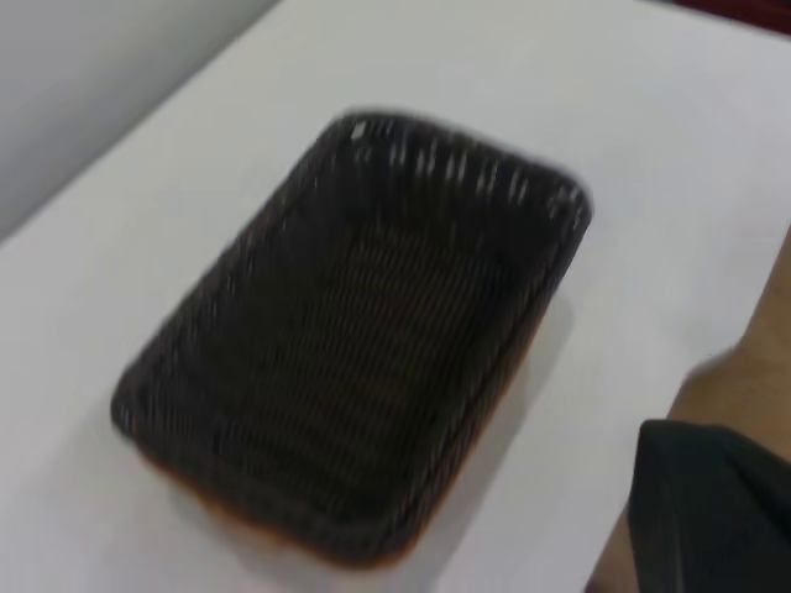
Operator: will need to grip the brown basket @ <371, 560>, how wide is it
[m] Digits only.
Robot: 0.223
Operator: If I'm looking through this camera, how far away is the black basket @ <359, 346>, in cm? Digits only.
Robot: 58.4
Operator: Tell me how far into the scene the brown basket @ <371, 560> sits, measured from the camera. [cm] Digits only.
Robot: 40.7
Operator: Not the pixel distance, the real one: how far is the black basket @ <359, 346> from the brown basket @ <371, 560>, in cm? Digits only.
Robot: 20.7
